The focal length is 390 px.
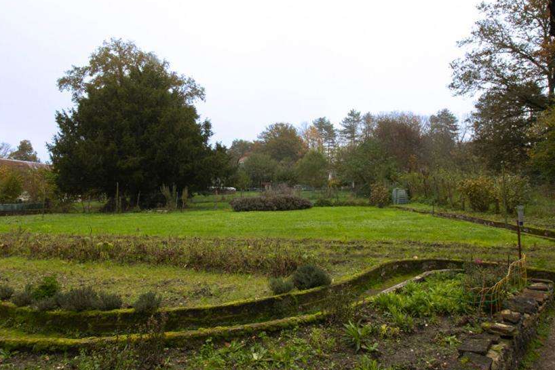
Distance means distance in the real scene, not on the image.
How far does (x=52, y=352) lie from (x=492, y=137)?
2735 cm

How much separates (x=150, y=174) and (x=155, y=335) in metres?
24.0

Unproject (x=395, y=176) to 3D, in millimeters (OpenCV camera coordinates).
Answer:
(8357, -657, 28486)

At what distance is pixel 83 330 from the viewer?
4529 mm

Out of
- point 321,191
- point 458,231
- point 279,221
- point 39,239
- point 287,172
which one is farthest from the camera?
point 287,172

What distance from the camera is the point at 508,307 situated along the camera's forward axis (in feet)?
16.3

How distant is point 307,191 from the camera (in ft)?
115

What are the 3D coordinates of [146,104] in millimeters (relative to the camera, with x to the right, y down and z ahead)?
(-9378, -5780, 27061)

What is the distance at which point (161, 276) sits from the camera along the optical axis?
715 cm

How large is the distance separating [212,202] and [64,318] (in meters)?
26.3

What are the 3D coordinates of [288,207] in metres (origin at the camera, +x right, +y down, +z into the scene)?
(0.59, 1.40, 24.78)

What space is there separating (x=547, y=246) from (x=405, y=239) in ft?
10.1

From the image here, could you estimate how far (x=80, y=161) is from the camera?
76.7 feet

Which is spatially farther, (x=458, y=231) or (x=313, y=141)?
(x=313, y=141)

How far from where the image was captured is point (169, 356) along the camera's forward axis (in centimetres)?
381

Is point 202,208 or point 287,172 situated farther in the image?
point 287,172

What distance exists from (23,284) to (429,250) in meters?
8.30

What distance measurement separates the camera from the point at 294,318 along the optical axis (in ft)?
14.9

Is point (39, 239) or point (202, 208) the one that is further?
point (202, 208)

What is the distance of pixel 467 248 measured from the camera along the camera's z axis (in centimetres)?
935

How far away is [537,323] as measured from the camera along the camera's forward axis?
518cm

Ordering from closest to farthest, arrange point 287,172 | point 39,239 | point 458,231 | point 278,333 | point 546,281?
point 278,333, point 546,281, point 39,239, point 458,231, point 287,172

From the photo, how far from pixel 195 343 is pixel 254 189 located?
125 ft
